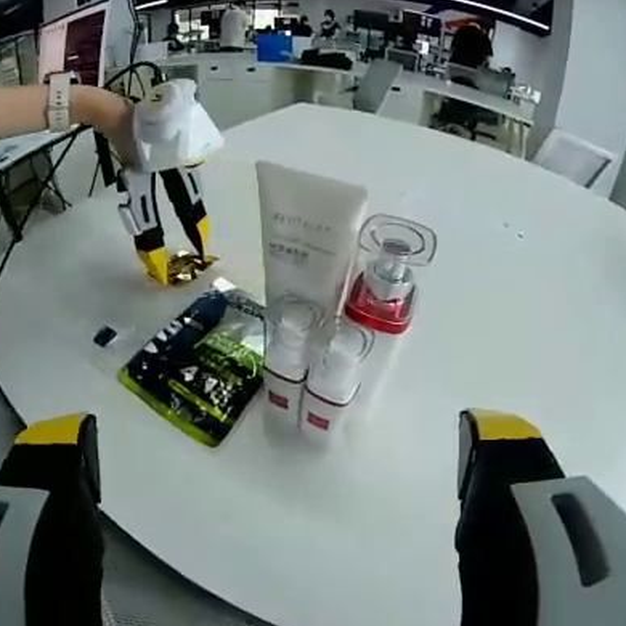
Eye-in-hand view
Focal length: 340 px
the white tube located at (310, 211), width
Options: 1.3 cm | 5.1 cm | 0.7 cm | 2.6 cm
5.1 cm
